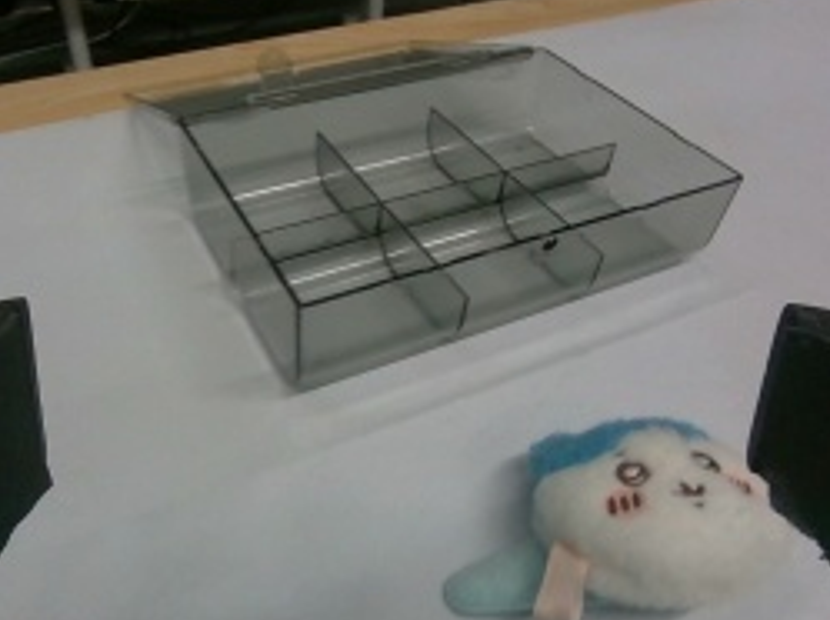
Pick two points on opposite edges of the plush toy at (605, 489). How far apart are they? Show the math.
Real span ≈ 4.7 cm
Endpoints: (597, 427), (622, 605)
Apparent span = √((622 - 597)² + (605 - 427)²) = 180 px
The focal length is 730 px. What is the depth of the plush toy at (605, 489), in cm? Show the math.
Depth = focal length × real span / apparent span = 730 × 4.7 / 180 = 19.1 cm
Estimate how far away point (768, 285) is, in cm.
29.4
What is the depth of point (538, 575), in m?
0.193
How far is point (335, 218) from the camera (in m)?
0.286
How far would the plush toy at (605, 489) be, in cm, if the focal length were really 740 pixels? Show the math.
Depth = focal length × real span / apparent span = 740 × 4.7 / 180 = 19.3 cm
